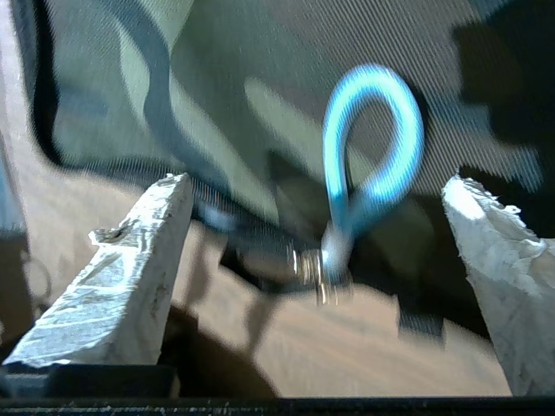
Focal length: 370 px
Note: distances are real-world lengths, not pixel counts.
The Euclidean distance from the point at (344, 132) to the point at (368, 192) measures 2.8 centimeters.
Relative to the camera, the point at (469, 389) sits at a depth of 35.3 centimeters.
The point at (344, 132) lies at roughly 15.1 centimeters from the camera.
